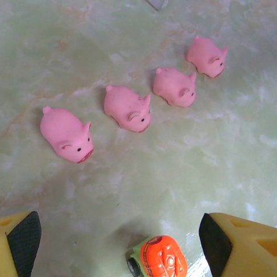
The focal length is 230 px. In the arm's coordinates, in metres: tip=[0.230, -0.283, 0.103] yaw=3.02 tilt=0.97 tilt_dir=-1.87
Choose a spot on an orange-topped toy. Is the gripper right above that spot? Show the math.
Orange-topped toy: pixel (159, 257)
Where the gripper would land: (92, 224)
Gap right in the image: about 0.038 m
Gap up in the image: about -0.021 m
Image right, in the arm's axes = (cos(yaw), sin(yaw)) = (cos(3.02), sin(3.02)) = (-0.993, 0.121)
Image up, in the arm's axes = (-sin(yaw), cos(yaw)) = (-0.121, -0.993)
Move = gap right * image right + gap up * image up = 0.038 * (-0.993, 0.121) + (-0.021) * (-0.121, -0.993) = (-0.035, 0.025) m
New position = tip + move = (0.230, -0.283) + (-0.035, 0.025) = (0.195, -0.258) m
Distance to move = sqrt((-0.035)^2 + 0.025^2) = 0.043 m
Lined up (within 0.02 m)? 0.043 >= 0.02, so no
